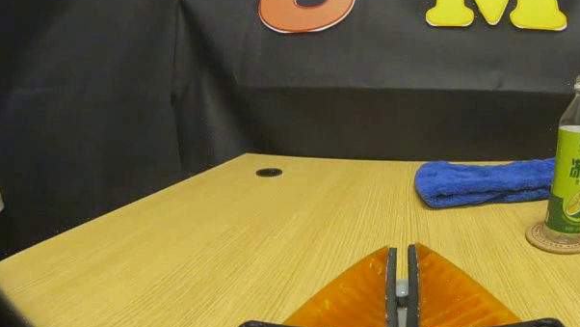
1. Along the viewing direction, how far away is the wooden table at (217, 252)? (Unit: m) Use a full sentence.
In this image, the depth of the wooden table at (217, 252) is roughly 0.340 m.
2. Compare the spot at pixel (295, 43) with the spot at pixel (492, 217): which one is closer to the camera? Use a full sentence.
Of the spot at pixel (295, 43) and the spot at pixel (492, 217), the shallower in depth is the spot at pixel (492, 217).
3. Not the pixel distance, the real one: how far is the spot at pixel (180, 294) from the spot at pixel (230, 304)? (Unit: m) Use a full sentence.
The estimated distance from the spot at pixel (230, 304) to the spot at pixel (180, 294) is 0.053 m.
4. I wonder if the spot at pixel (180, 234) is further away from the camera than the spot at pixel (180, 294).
yep
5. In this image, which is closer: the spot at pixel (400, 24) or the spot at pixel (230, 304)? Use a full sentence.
Of the spot at pixel (400, 24) and the spot at pixel (230, 304), the camera is closer to the spot at pixel (230, 304).
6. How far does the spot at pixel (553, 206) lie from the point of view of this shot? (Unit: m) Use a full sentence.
Seen from the camera, the spot at pixel (553, 206) lies at a depth of 0.229 m.
